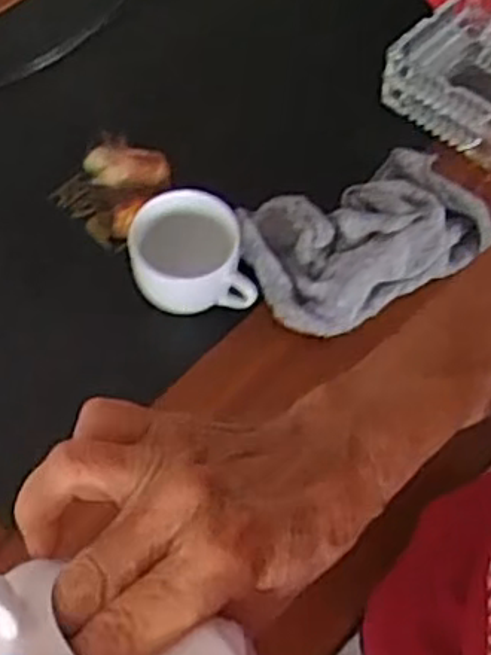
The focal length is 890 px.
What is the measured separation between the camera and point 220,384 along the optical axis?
2.080ft

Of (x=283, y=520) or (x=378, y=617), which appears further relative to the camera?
(x=378, y=617)

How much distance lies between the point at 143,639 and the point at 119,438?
0.069 metres

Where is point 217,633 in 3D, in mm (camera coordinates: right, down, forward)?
(-10, 96, 299)

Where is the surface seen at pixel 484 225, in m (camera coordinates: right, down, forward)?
(0.178, -0.079, 0.682)

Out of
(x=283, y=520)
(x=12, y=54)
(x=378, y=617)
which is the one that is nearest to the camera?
(x=283, y=520)

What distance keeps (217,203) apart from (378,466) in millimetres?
324

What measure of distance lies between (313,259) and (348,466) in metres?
0.326

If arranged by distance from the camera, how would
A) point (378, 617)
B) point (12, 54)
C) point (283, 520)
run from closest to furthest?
point (283, 520) < point (378, 617) < point (12, 54)

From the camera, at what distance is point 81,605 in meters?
0.305

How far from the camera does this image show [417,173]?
2.276 feet

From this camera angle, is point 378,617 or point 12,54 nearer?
point 378,617

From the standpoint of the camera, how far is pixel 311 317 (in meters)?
0.635

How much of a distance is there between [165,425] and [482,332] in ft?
0.462

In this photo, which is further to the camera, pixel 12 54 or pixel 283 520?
pixel 12 54

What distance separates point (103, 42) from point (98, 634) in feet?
2.060

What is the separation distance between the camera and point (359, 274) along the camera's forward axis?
62.5cm

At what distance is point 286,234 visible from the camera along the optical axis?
67.1 cm

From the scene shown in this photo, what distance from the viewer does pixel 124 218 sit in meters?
0.671

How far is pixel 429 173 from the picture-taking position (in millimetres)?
695

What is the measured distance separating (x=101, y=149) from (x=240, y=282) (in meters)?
0.161

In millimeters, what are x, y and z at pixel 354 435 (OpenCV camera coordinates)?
(41, 40, 351)

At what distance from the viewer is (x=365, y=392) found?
1.204 ft
